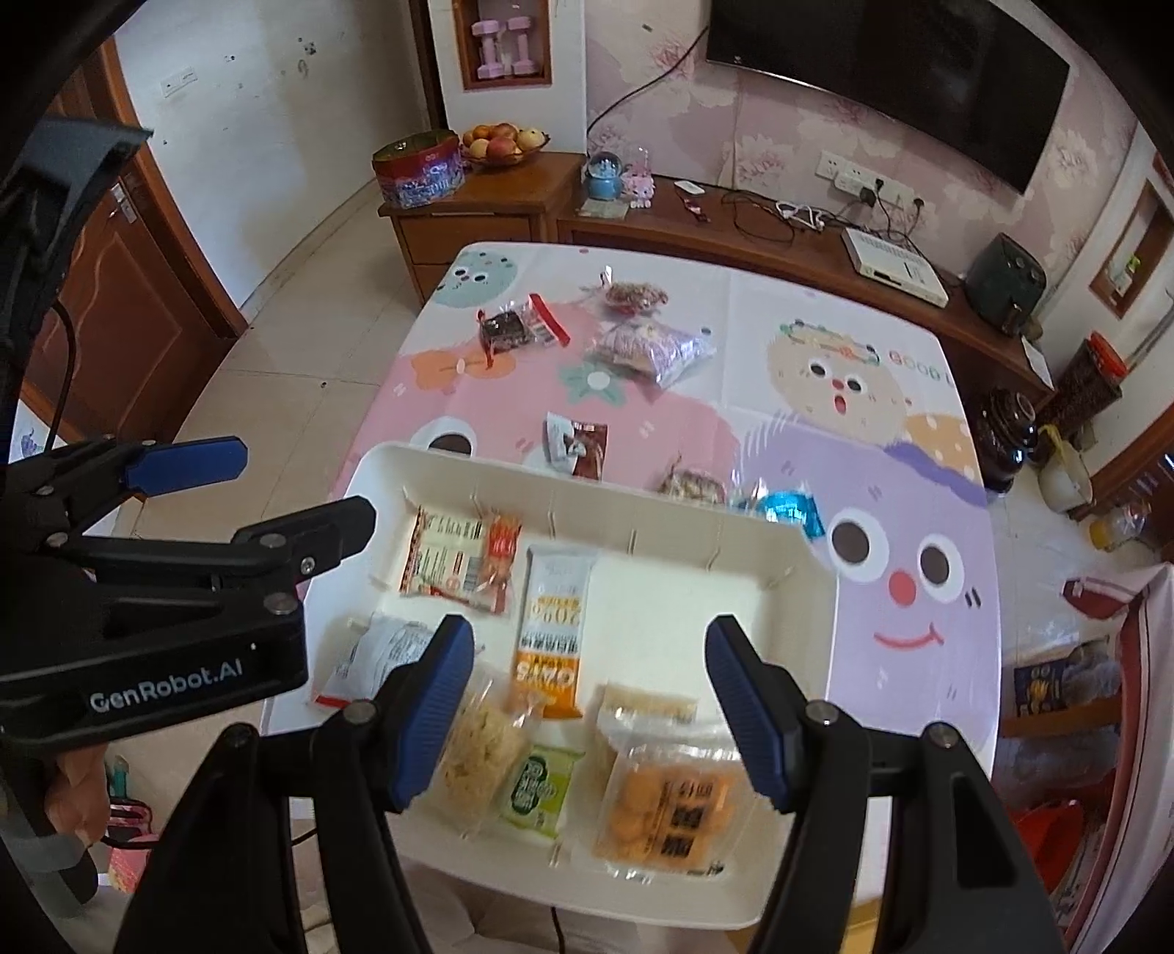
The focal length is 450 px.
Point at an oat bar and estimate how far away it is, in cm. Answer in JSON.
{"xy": [552, 625], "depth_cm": 29.5}
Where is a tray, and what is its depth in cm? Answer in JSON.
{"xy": [798, 588], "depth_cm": 27.8}
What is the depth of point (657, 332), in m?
0.383
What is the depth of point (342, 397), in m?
1.250
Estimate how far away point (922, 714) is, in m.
0.267
